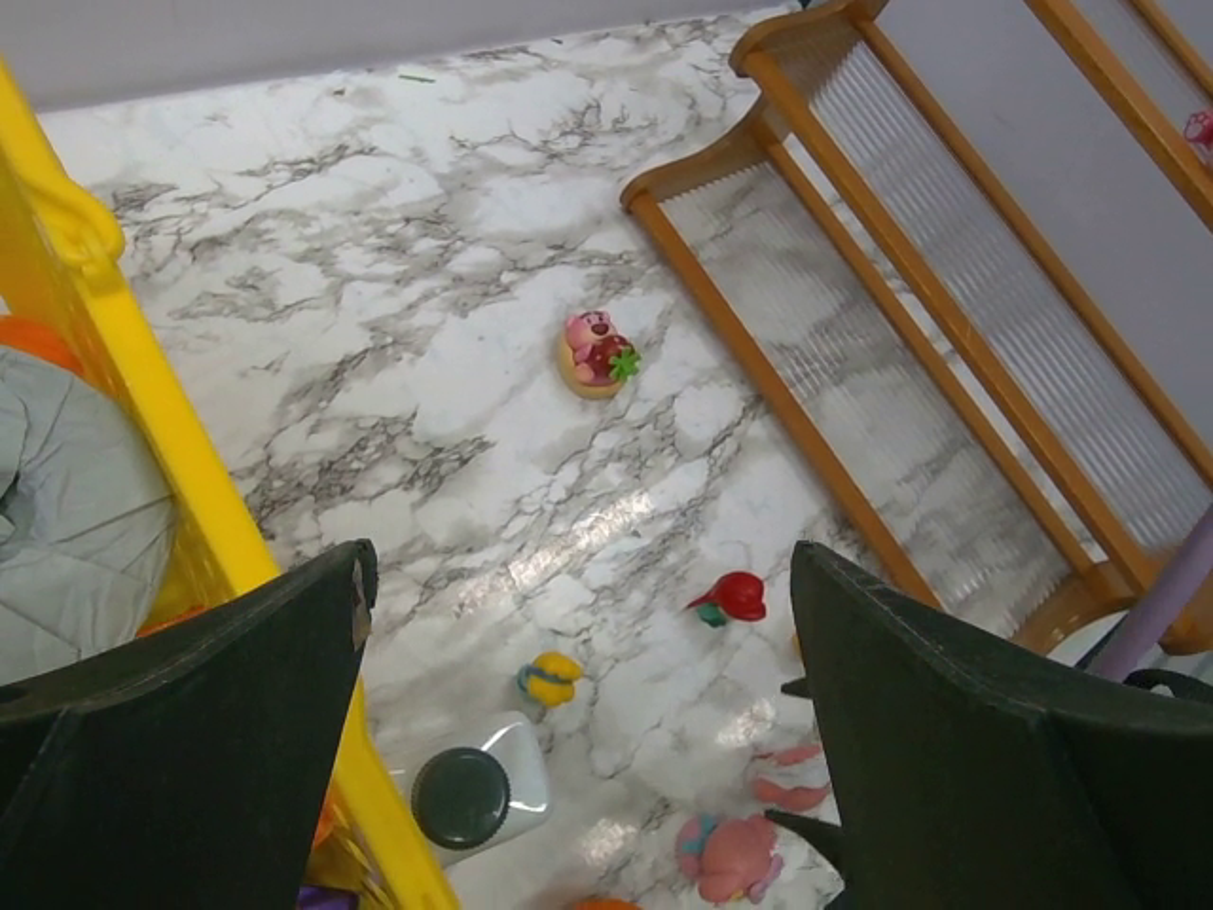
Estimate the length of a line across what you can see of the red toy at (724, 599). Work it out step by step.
Physical size ≈ 5.4 cm
Edge pixels: (688, 605), (763, 593)
Apparent size = √((763 - 688)² + (605 - 593)²) = 76 px
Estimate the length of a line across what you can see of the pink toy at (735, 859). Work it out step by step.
Physical size ≈ 6.4 cm
Edge pixels: (679, 859), (781, 859)
Apparent size = 781 - 679 = 102 px
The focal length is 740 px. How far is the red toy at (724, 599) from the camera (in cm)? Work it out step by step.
Distance = focal length · physical size / apparent size = 740 · 5.4 / 76 = 52.6 cm
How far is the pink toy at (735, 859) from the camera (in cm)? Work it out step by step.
Distance = focal length · physical size / apparent size = 740 · 6.4 / 102 = 46.4 cm
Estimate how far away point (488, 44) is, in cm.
64.3
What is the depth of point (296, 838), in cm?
11.3
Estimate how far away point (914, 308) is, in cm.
70.0
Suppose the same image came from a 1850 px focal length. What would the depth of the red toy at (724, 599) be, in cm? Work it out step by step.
Distance = focal length · physical size / apparent size = 1850 · 5.4 / 76 = 131.4 cm
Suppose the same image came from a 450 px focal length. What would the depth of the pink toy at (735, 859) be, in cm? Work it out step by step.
Distance = focal length · physical size / apparent size = 450 · 6.4 / 102 = 28.2 cm
